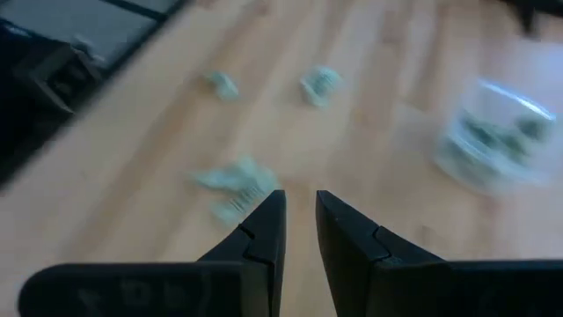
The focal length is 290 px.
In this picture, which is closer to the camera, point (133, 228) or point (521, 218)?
point (133, 228)

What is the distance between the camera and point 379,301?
0.061 meters

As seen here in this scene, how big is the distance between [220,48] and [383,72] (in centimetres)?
18.7

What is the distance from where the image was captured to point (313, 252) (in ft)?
0.725

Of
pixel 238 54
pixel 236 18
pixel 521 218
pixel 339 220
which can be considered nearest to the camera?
pixel 339 220

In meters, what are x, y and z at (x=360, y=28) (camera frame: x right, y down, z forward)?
(0.102, -0.164, 0.366)

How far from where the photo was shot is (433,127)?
29.4cm

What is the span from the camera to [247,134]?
0.270 m

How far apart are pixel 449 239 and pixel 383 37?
0.252m

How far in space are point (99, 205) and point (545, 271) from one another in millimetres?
259

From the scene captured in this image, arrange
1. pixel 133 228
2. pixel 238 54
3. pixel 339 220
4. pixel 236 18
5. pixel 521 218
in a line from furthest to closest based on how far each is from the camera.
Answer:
1. pixel 236 18
2. pixel 238 54
3. pixel 521 218
4. pixel 133 228
5. pixel 339 220

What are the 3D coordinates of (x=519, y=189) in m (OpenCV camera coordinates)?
(0.223, 0.031, 0.265)

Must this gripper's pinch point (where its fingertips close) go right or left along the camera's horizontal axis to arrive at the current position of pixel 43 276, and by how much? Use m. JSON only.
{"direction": "left", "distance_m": 0.039}

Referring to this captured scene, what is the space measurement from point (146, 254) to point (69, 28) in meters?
0.278

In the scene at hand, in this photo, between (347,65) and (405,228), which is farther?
(347,65)

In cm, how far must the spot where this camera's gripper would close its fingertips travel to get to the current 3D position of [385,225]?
15.3

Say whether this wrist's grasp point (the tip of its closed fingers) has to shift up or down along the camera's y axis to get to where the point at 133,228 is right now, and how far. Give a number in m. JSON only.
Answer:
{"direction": "down", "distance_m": 0.036}

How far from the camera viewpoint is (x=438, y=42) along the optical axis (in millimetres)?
365

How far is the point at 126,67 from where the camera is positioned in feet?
0.977

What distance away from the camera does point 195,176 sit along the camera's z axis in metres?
0.236

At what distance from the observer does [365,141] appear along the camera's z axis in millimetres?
278

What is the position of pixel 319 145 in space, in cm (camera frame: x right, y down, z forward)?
(3.7, -1.1, 27.1)

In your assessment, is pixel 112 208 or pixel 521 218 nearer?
pixel 112 208

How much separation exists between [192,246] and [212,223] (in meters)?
0.023

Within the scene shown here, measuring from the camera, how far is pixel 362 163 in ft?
0.868

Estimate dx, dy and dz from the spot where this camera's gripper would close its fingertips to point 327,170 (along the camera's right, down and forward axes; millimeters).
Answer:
(32, -7, 149)

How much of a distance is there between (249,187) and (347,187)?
0.281ft
